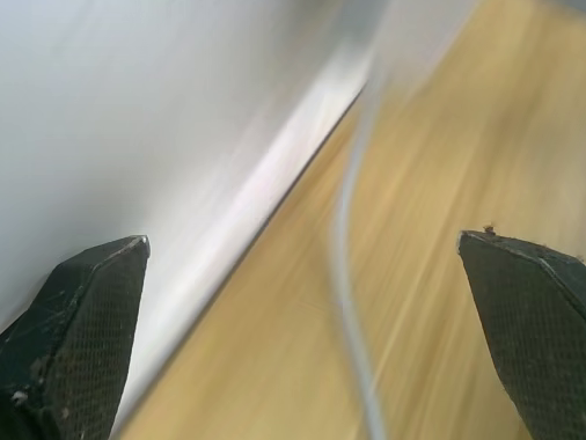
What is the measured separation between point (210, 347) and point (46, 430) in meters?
0.18

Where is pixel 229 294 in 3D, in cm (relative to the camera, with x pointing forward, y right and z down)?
(25.4, -3.6, 4.1)

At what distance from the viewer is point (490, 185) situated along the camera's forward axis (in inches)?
13.58

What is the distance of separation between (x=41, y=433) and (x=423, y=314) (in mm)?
246

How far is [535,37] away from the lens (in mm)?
485

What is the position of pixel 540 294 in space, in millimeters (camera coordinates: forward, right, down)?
(78, 41, 12)

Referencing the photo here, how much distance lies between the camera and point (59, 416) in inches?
2.41

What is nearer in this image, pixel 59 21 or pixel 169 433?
pixel 59 21

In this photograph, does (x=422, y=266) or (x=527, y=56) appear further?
(x=527, y=56)

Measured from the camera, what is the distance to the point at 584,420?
6.9 cm

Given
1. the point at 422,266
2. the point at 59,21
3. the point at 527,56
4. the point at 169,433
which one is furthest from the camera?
the point at 527,56

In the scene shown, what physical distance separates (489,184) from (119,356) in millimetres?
321

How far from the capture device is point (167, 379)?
0.23 meters

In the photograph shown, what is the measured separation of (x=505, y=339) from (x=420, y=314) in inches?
7.69

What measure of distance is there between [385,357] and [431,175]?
0.14 meters

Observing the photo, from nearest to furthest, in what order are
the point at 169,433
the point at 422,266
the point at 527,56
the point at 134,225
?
1. the point at 134,225
2. the point at 169,433
3. the point at 422,266
4. the point at 527,56

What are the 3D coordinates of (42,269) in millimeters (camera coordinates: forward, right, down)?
(84, -47, 9)

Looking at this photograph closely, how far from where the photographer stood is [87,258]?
0.08 m

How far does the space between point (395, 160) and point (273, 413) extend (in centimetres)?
19.3

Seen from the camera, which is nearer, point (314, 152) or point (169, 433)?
point (169, 433)

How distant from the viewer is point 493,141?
37.3 cm

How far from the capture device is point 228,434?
0.22m

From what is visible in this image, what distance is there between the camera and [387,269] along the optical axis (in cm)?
28.7
